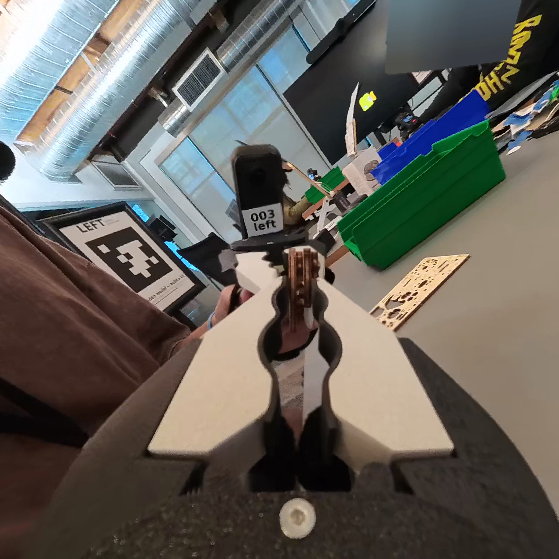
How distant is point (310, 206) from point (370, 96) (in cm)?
215.7

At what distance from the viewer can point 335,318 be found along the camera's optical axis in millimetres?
102

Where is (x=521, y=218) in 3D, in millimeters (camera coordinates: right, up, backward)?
(321, 79, -381)

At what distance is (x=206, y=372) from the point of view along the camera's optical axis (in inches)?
3.22

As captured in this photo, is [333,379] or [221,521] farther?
[333,379]

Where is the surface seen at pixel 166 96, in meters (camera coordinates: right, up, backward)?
(-1.499, 2.445, -4.565)

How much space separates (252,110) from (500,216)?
530.7cm

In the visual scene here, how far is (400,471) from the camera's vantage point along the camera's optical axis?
0.181 feet

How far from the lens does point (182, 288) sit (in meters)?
0.847

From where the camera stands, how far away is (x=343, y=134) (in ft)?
12.222

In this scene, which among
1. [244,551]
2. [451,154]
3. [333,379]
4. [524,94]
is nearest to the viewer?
[244,551]

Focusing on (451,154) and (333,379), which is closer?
(333,379)

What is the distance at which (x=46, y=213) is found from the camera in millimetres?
3347

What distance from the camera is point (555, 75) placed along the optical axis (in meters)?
0.769

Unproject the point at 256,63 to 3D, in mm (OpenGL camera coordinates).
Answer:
(-295, 3140, -4870)

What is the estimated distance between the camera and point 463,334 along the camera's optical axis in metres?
0.282

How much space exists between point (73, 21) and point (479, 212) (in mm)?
3201

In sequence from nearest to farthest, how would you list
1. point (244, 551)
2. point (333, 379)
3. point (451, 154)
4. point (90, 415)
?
point (244, 551) < point (333, 379) < point (90, 415) < point (451, 154)

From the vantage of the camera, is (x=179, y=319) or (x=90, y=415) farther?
(x=179, y=319)

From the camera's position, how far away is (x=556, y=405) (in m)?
0.171

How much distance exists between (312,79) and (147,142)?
2.730 metres

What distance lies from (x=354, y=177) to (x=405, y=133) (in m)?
0.305

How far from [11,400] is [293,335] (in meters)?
0.208
